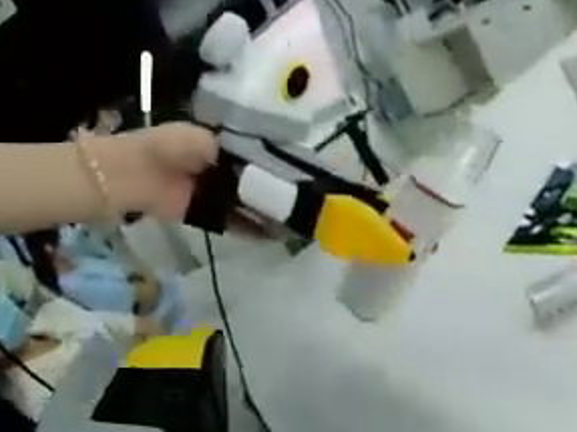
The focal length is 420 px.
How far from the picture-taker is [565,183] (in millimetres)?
387

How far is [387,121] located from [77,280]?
3595 millimetres

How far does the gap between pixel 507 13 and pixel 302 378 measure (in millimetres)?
2833

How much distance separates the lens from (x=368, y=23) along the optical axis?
3881mm

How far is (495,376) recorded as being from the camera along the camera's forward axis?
10.44 inches

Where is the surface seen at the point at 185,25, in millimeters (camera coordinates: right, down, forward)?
(-274, -445, 952)

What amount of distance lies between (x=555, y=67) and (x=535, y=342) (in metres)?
0.74

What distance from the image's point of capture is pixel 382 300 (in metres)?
0.22

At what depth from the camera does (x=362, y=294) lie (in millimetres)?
224

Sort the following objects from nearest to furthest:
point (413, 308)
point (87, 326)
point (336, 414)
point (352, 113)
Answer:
1. point (336, 414)
2. point (413, 308)
3. point (352, 113)
4. point (87, 326)

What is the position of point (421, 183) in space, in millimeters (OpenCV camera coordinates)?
(65, -15, 202)

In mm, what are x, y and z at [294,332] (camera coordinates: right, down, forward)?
(2, 140, 503)

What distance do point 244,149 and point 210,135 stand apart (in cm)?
3.1

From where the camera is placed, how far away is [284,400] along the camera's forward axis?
1.303 feet

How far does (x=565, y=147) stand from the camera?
1.490 ft

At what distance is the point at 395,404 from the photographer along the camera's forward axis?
308mm

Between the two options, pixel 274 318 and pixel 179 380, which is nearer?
pixel 179 380

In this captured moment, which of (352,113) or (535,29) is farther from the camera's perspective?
(535,29)

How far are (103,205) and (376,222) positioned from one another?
21.3 centimetres

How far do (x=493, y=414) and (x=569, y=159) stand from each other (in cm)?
34.5

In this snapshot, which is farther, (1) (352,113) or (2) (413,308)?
(1) (352,113)

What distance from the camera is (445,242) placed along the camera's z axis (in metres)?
0.46

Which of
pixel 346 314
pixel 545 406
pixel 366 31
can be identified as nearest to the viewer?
pixel 545 406
